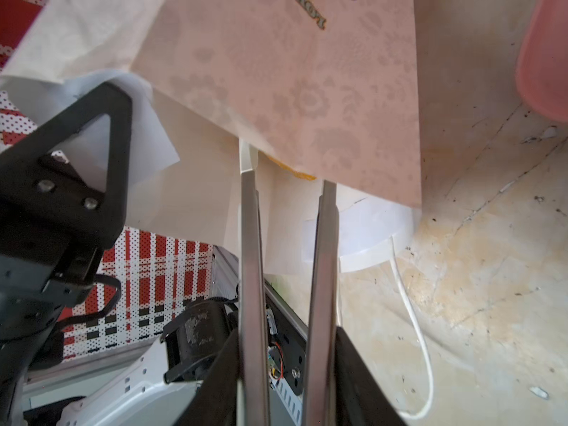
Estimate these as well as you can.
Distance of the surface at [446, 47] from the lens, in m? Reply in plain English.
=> Around 0.177 m.
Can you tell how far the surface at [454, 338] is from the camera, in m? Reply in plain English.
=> I'd say 0.179 m.
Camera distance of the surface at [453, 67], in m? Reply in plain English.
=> Roughly 0.173 m.
